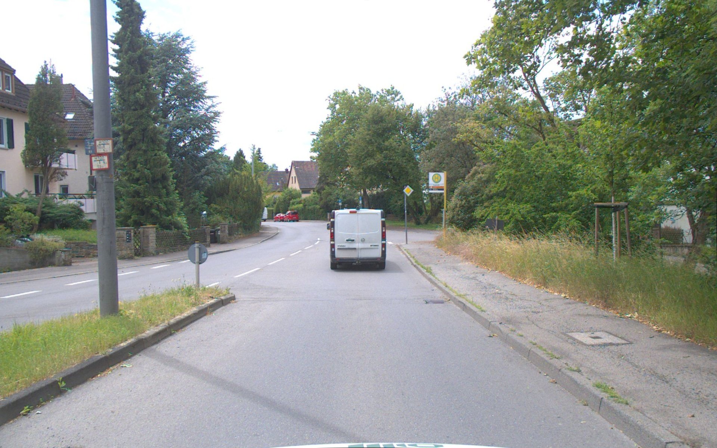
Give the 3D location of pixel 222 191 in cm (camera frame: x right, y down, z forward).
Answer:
(-1107, -217, 4712)

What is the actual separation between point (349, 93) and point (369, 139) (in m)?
12.8

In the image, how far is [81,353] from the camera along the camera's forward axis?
6224mm

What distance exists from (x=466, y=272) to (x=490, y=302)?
6052 millimetres

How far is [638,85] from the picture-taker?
34.3 ft

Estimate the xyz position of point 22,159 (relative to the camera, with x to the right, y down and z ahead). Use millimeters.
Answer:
(-19728, -3326, 34778)

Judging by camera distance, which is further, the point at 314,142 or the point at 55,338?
the point at 314,142

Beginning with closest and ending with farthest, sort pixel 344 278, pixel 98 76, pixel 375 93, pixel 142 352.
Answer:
pixel 142 352 < pixel 98 76 < pixel 344 278 < pixel 375 93

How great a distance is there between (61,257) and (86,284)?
23.8ft

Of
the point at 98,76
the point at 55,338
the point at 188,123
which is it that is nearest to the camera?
the point at 55,338

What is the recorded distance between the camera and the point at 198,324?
9.18 metres

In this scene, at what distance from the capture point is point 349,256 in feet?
62.1

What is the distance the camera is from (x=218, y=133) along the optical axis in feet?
159

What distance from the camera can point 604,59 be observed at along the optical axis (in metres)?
9.15

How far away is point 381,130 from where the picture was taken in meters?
56.9

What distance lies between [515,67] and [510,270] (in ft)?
19.5

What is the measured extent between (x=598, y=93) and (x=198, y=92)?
35.8m

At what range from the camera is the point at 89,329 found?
697cm

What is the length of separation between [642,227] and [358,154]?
40.2 metres

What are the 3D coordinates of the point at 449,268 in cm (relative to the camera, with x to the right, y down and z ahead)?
(255, 137, 1797)

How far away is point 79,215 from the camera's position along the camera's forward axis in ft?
115

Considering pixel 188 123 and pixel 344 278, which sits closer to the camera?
pixel 344 278

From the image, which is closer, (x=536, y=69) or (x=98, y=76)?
(x=98, y=76)
